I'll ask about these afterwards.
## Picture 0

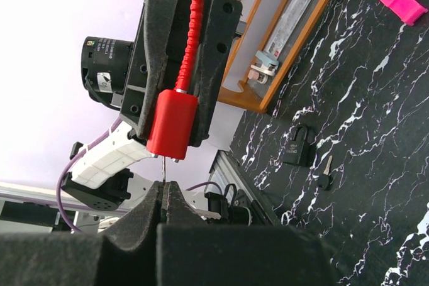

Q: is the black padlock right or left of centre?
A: Right
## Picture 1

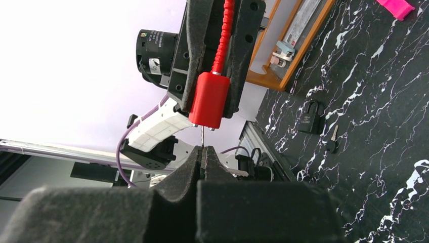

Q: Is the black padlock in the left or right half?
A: Right
